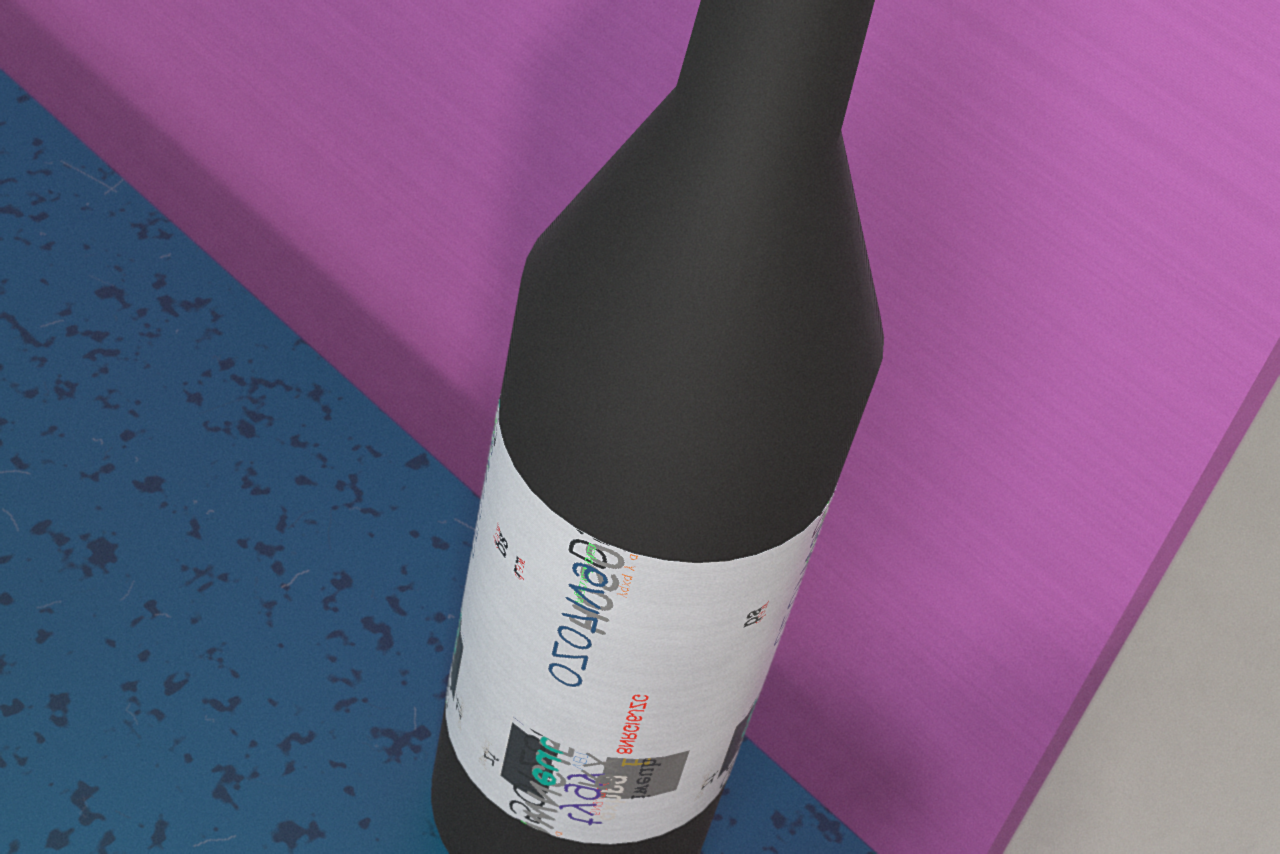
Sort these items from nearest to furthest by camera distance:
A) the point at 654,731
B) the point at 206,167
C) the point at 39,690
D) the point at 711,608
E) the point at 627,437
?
1. the point at 627,437
2. the point at 711,608
3. the point at 654,731
4. the point at 39,690
5. the point at 206,167

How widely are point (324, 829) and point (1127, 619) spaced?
0.731 feet

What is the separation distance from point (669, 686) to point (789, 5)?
0.549 feet

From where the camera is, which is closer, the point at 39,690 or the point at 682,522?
the point at 682,522

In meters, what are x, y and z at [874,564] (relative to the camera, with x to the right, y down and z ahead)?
(0.070, 0.041, 0.605)

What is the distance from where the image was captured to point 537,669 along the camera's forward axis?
0.46m

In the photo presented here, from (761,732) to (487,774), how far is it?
0.21 meters

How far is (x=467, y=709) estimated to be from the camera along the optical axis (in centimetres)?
49.0

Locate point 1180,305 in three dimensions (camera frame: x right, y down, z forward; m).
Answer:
(0.128, -0.029, 0.482)

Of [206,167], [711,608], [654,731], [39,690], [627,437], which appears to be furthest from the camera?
[206,167]

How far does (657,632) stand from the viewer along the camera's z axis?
1.424 feet

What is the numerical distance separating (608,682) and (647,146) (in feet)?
0.42

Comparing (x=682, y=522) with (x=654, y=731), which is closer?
(x=682, y=522)

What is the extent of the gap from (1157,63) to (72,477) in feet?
1.08

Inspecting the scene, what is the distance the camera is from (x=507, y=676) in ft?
1.52

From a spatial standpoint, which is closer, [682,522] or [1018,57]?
[682,522]

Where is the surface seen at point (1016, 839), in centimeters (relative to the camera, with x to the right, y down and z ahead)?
(28.1, 30.7, 151.3)

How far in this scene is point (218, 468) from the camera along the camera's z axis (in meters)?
0.61

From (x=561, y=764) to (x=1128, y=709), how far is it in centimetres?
122.0

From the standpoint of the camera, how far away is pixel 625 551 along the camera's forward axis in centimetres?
41.6

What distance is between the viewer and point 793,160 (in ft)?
1.21

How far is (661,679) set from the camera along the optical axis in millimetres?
447

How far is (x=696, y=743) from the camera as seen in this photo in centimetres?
47.3
